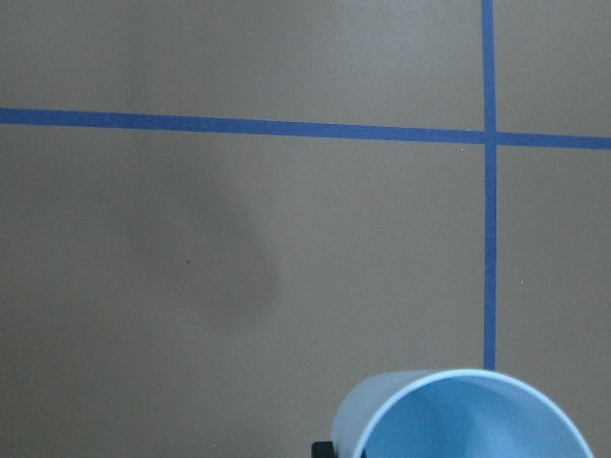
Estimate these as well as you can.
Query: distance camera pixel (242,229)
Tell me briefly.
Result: I'd estimate 308 mm.
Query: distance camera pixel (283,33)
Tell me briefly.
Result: I'd estimate 313 mm.
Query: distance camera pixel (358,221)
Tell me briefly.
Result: I'd estimate 323 mm.
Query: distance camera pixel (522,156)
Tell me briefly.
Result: I'd estimate 347 mm.
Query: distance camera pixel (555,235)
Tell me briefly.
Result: I'd estimate 353 mm.
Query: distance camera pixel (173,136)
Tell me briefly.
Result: I'd estimate 300 mm.
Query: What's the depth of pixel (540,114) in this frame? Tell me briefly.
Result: 350 mm from the camera.
